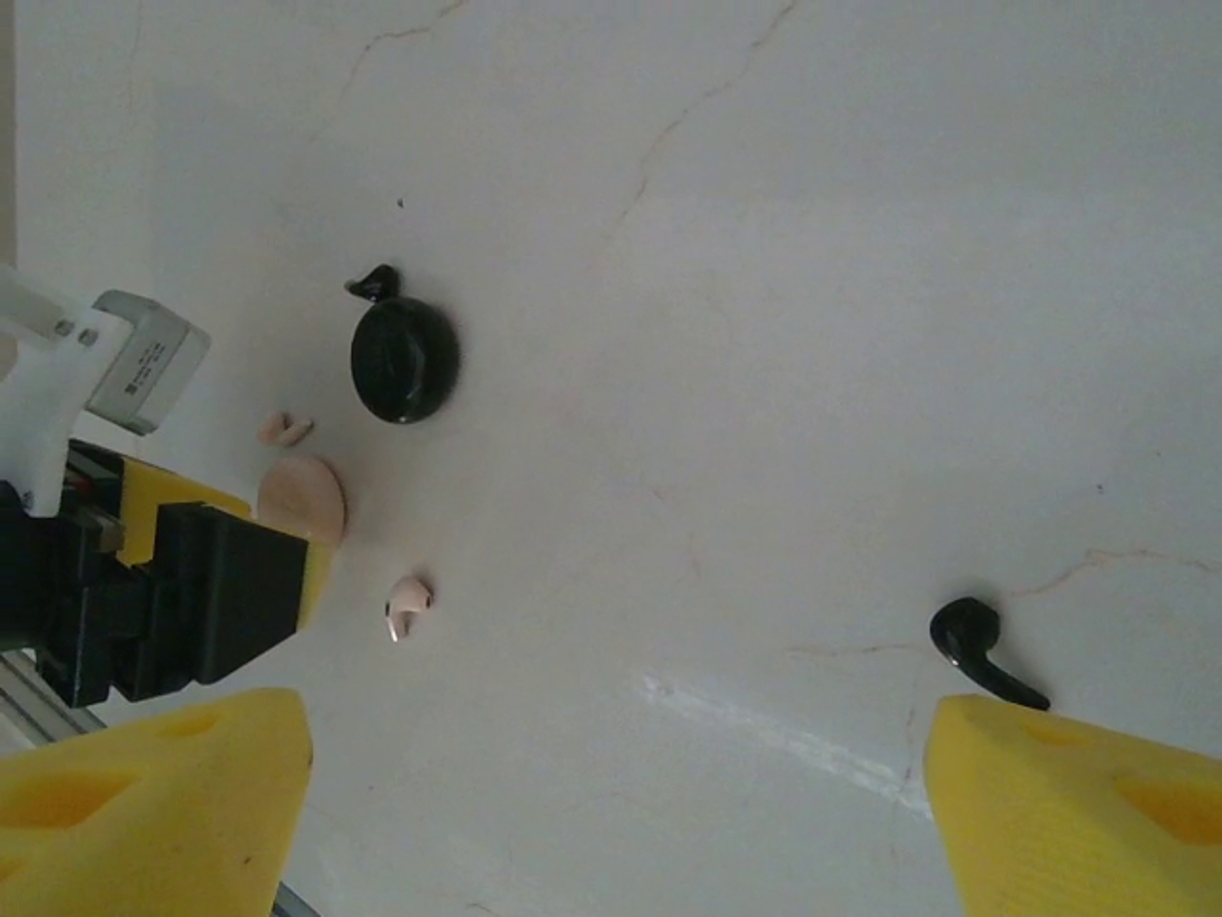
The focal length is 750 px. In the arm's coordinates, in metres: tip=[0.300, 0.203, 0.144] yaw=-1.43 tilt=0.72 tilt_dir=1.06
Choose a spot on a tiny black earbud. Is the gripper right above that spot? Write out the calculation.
Tiny black earbud: at (965, 629)
Spot straight below the gripper: (892, 563)
Error right in the picture ≈ 0.020 m
Error up in the picture ≈ -0.013 m
Picture right, in the arm's axes = (cos(yaw), sin(yaw)) = (cos(-1.43), sin(-1.43)) = (0.140, -0.990)
Picture up, in the arm's axes = (-sin(yaw), cos(yaw)) = (0.990, 0.140)
Move = error right * picture right + error up * picture up = 0.020 * (0.140, -0.990) + (-0.013) * (0.990, 0.140) = (-0.010, -0.022) m
Goal = tip + move = (0.300, 0.203) + (-0.010, -0.022) = (0.290, 0.181) m
Length of the move = sqrt((-0.010)^2 + (-0.022)^2) = 0.024 m
Lined up (within 0.02 m)? 0.024 >= 0.02, so no
